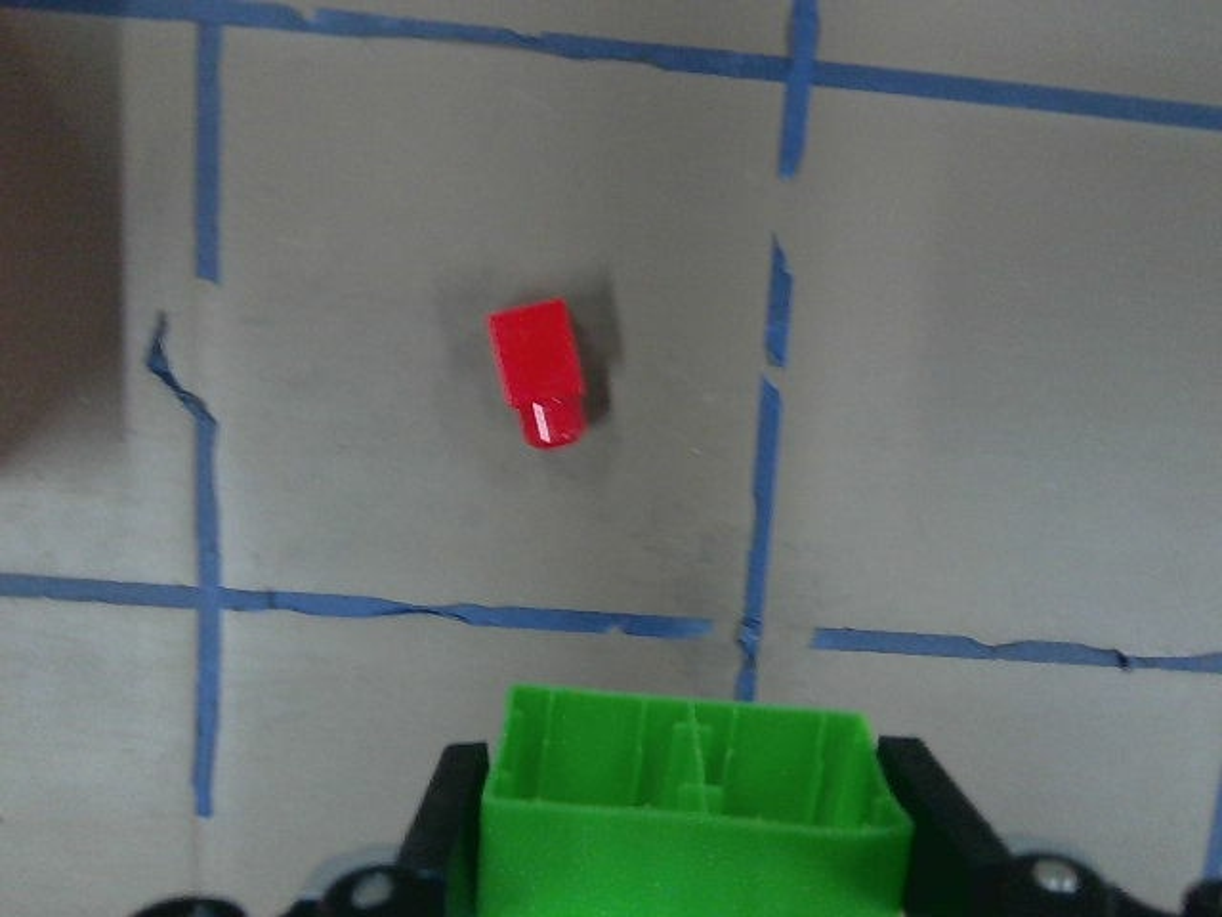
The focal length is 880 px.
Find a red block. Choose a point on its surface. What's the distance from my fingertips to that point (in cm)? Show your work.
Where the fingertips would meet: pixel (682, 784), depth ≈ 16.0 cm
Red block: pixel (531, 335), depth ≈ 34.3 cm
Ahead = object depth - fingertip depth = 34.3 - 16.0 = 18.3 cm
Right of the fingertips ≈ -4.6 cm
Down from the fingertips ≈ -10.6 cm
Total distance = sqrt(ahead^2 + right^2 + down^2) = sqrt(18.3^2 + (-4.6)^2 + (-10.6)^2) = 21.6 cm
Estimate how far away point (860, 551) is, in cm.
39.5
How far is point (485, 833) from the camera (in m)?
0.130
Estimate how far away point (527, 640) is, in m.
0.393
